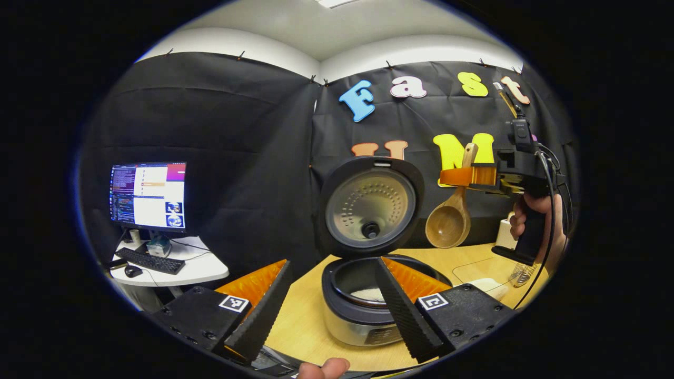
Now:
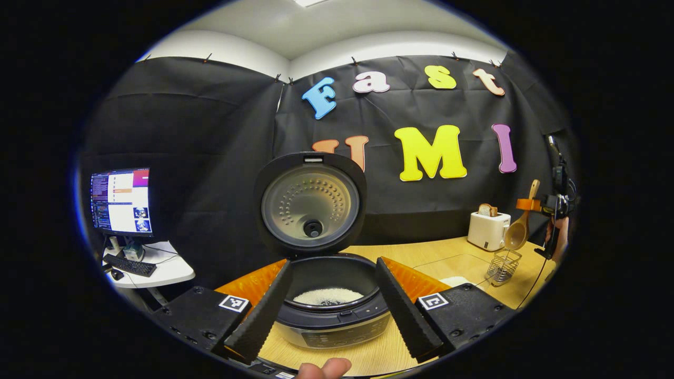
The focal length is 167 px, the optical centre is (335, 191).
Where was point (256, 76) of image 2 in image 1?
[291, 76]
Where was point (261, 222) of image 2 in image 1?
[324, 223]
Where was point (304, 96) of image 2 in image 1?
[341, 98]
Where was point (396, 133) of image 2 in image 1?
[434, 140]
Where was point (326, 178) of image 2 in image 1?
[390, 182]
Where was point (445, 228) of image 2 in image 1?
[480, 233]
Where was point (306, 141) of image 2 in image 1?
[345, 143]
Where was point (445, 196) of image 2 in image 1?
[479, 203]
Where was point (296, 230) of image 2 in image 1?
[354, 232]
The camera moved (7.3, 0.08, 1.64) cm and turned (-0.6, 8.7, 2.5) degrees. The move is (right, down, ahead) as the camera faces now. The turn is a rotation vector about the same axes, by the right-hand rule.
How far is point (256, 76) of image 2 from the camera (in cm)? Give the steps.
Same point in image 1: (291, 76)
Lens distortion: too large to triangulate
Depth by eye ≈ 77.1 cm
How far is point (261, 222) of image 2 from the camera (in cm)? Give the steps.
Same point in image 1: (324, 223)
Lens distortion: too large to triangulate
Depth by eye ≈ 29.4 cm
